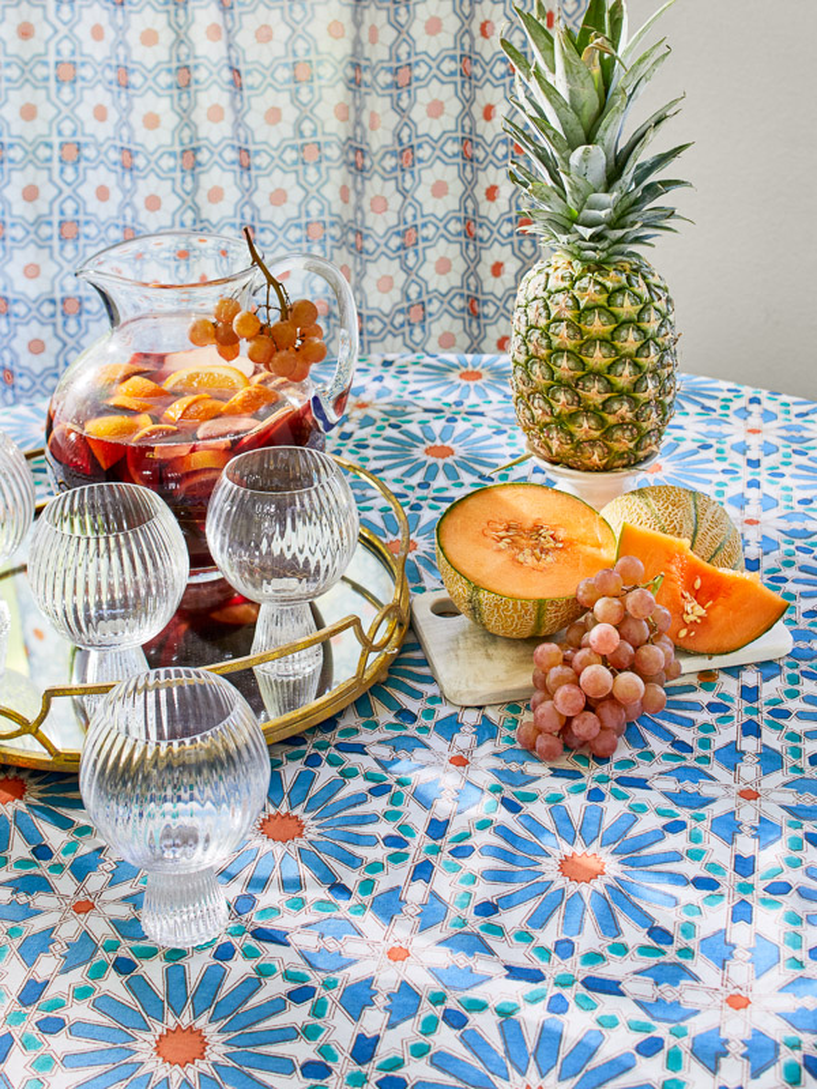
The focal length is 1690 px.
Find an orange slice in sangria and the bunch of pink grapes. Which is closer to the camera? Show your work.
Orange slice in sangria: at (204, 361), depth ≈ 117.5 cm
Bunch of pink grapes: at (601, 667), depth ≈ 102.8 cm
Compare the depths: 102.8 < 117.5
Answer: bunch of pink grapes
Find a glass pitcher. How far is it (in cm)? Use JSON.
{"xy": [180, 381], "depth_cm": 114.6}
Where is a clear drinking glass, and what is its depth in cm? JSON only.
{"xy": [174, 790], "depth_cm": 86.2}
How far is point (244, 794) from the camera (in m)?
0.876
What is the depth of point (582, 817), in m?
0.995
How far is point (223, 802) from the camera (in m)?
0.871
